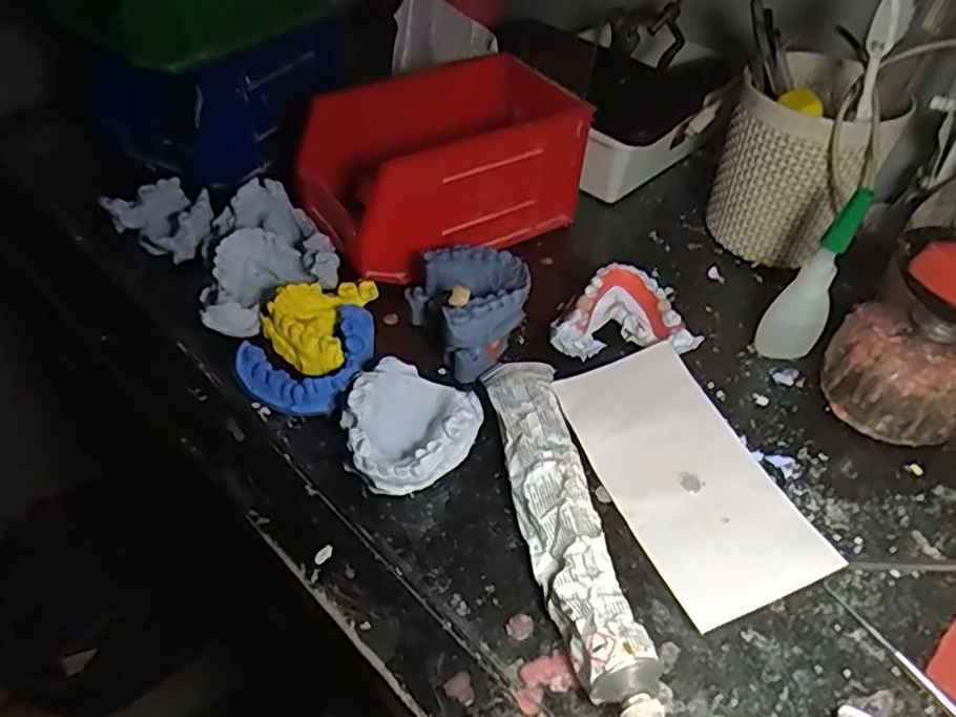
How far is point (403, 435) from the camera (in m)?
0.32
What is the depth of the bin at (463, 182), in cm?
45.5
